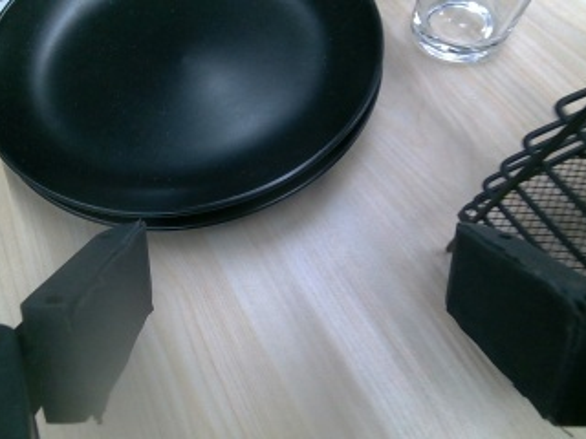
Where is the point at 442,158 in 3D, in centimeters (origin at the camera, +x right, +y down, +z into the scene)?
(7.9, -3.3, 21.7)

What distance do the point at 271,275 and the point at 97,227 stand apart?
0.094 m

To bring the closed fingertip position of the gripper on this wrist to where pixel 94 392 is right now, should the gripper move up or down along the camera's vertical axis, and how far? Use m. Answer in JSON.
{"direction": "down", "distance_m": 0.024}

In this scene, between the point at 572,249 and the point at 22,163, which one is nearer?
the point at 572,249

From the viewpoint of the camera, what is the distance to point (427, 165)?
21.5cm

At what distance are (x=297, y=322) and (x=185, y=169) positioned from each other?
0.289 feet

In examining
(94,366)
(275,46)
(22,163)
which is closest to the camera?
(94,366)

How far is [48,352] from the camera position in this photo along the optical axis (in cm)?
5.9

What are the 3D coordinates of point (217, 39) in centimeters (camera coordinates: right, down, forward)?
(-4.5, -10.7, 23.2)

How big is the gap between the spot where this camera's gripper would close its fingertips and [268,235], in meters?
0.086

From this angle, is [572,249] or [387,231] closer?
[572,249]

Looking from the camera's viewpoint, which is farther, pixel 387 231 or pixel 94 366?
pixel 387 231

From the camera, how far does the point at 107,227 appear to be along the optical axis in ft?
0.653

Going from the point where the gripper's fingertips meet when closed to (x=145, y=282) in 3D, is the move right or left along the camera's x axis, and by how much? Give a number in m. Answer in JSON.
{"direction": "left", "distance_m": 0.033}

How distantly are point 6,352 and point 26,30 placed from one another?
9.15 inches

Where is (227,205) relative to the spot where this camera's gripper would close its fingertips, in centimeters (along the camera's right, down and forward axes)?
(-2.7, -1.2, 5.0)

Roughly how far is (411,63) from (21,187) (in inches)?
9.29

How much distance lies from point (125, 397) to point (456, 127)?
21.4 cm

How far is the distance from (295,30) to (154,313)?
17.4 cm

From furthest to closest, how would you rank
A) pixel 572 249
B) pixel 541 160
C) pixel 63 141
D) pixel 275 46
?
pixel 275 46, pixel 63 141, pixel 572 249, pixel 541 160

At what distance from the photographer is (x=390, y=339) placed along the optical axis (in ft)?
0.580

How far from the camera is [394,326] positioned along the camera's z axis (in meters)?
0.179

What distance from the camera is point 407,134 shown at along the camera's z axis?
0.223m

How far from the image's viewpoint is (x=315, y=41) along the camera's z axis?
22.3cm

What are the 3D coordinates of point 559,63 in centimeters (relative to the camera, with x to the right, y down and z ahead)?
(15.7, -9.3, 24.6)

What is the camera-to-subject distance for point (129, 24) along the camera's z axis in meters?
0.236

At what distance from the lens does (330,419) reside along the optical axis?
0.162m
